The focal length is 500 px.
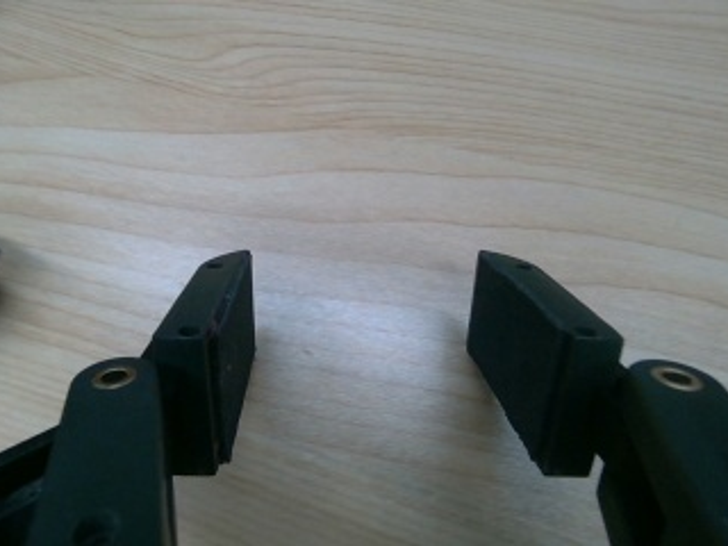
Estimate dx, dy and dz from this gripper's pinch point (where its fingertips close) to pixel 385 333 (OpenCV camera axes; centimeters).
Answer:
(0.6, 0.7, 0.0)

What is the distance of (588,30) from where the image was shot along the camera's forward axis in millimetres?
170

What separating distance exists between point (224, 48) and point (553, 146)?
0.106 metres

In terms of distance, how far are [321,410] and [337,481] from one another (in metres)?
0.014

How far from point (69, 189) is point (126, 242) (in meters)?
0.025

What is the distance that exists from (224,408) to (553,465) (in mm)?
50

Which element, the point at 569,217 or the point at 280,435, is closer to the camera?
the point at 280,435

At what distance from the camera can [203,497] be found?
9.4 cm

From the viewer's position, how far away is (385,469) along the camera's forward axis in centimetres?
9.9

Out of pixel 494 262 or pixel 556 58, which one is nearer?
pixel 494 262

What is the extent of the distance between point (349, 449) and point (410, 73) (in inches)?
4.47

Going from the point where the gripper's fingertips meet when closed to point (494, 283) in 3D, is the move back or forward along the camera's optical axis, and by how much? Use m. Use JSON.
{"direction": "back", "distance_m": 0.023}

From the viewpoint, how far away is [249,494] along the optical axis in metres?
0.095

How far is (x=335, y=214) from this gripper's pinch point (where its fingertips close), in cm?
2.7

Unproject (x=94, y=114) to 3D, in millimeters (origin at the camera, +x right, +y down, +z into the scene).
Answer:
(-80, -47, 140)

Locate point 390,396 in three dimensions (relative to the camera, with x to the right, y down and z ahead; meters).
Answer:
(0.005, 0.026, 0.106)

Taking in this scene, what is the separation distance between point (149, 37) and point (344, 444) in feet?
0.470

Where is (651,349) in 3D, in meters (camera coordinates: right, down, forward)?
(0.064, 0.017, 0.116)

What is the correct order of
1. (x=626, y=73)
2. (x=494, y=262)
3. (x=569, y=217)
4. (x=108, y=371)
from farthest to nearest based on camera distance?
(x=626, y=73)
(x=569, y=217)
(x=494, y=262)
(x=108, y=371)

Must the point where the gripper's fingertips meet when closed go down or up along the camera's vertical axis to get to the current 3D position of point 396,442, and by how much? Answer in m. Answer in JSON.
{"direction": "down", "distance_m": 0.028}

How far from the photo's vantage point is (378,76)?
0.506 feet

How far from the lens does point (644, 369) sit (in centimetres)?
6.8

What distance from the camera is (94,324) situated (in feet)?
0.358

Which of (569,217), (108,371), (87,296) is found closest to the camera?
(108,371)

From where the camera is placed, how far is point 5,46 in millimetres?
152

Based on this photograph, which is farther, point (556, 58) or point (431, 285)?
point (556, 58)

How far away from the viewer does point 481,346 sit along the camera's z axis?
10.1cm
